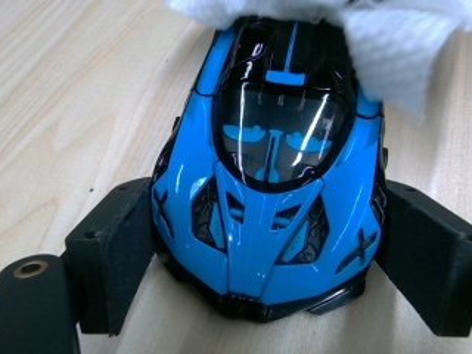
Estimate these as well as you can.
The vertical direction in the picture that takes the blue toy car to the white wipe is up.
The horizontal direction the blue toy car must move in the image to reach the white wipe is right.
